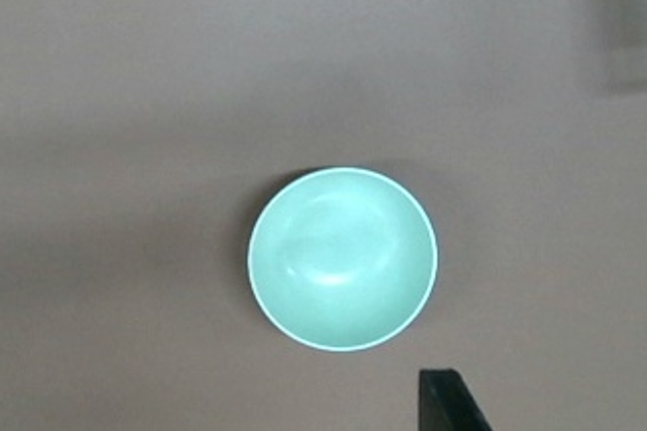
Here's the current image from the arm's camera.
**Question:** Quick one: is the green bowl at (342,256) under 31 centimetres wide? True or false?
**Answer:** true

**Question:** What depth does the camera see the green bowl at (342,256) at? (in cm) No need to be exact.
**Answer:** 59

